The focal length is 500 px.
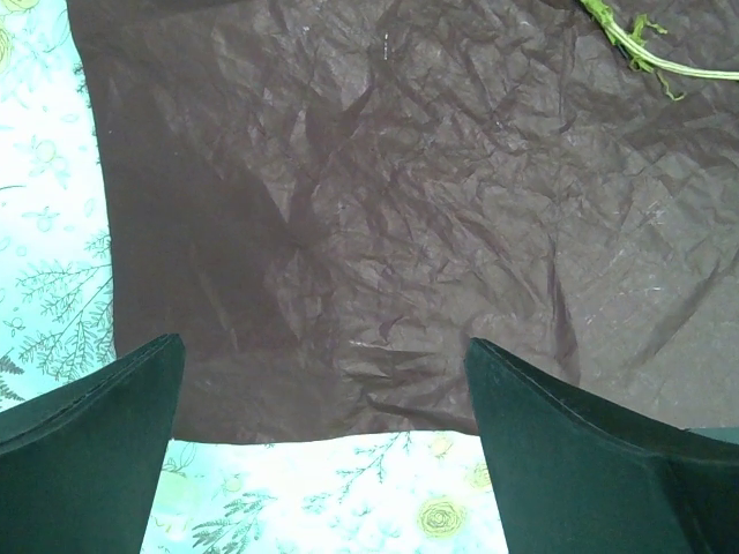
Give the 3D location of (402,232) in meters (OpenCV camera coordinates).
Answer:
(0.019, -0.026, 0.298)

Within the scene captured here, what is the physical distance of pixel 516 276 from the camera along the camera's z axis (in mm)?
309

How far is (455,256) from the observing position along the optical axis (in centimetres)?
30.3

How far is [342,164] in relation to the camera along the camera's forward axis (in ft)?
0.947

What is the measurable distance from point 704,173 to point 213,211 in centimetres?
29.3

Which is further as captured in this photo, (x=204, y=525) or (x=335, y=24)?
(x=204, y=525)

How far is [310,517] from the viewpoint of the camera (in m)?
0.332

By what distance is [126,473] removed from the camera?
0.104m

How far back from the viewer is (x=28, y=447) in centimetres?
6.9

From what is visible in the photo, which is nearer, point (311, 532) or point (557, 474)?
point (557, 474)

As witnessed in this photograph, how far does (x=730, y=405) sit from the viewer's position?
0.341 m

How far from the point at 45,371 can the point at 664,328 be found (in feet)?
1.289

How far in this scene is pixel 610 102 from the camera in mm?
296

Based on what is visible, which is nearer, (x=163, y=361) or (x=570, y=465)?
(x=570, y=465)

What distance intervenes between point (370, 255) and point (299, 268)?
43mm

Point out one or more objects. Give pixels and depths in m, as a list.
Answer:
- paper [442, 208]: 0.298 m

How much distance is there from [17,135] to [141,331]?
0.133 meters

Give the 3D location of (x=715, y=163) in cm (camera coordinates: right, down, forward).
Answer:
(20.4, -6.7, 30.7)
